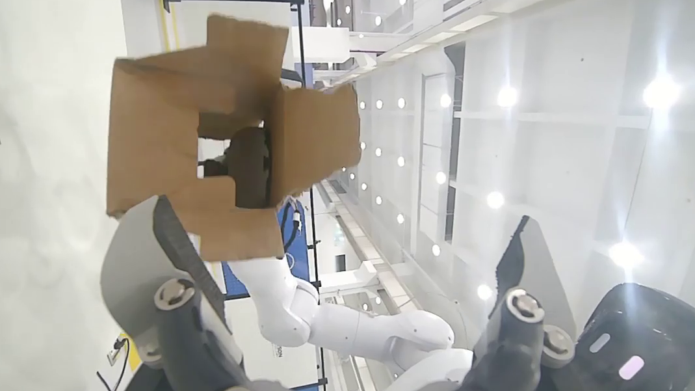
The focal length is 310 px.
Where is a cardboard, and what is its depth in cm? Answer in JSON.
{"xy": [214, 90], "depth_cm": 16.7}
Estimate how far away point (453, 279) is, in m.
6.11
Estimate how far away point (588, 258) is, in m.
3.99
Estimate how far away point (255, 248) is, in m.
0.17
